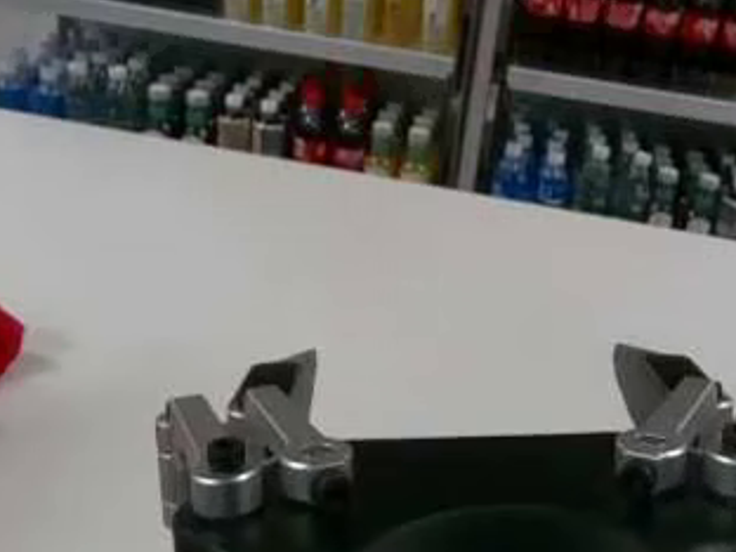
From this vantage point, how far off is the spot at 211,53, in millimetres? 1749 mm.
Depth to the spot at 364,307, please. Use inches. 19.1 in.
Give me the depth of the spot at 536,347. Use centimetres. 46.1 cm.
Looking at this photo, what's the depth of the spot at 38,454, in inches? 14.2 in.
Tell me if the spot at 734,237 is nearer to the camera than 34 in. No.
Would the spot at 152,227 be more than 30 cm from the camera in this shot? Yes.
